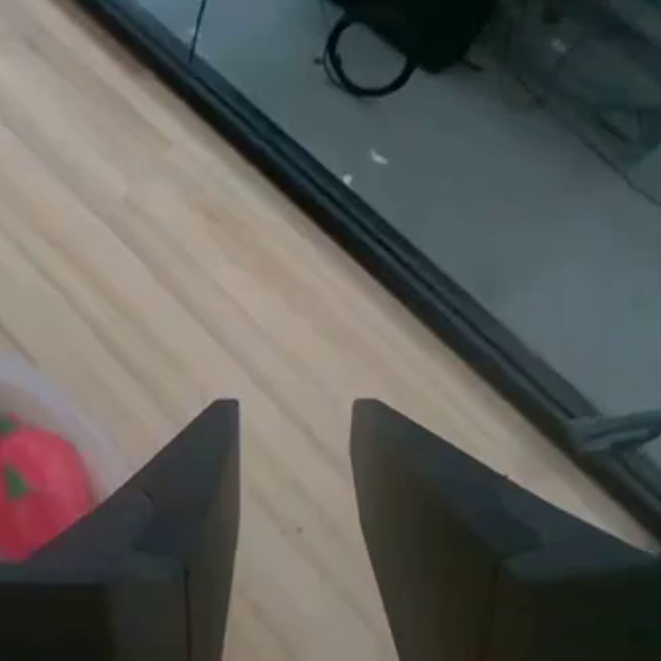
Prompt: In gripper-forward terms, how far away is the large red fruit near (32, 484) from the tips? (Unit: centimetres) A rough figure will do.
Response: 12 centimetres

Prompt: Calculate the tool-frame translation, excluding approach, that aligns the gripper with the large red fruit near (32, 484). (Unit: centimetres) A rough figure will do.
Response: left 10 centimetres, down 10 centimetres

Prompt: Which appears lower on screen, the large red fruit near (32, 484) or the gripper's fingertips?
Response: the large red fruit near (32, 484)

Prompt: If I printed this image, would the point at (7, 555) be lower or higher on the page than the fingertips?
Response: lower

